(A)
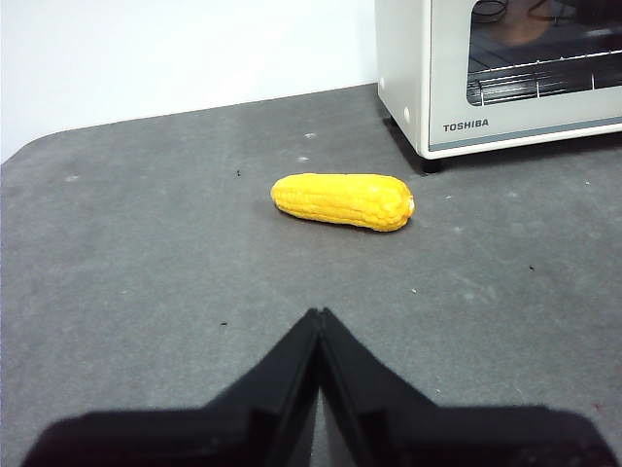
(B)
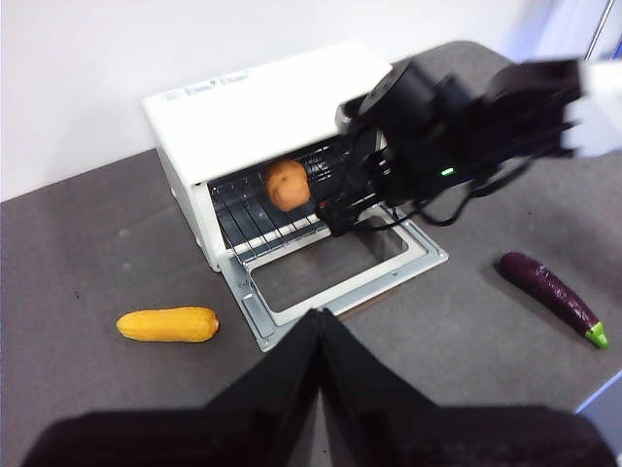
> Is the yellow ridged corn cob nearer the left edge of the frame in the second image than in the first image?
Yes.
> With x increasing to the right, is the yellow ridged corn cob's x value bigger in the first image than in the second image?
Yes.
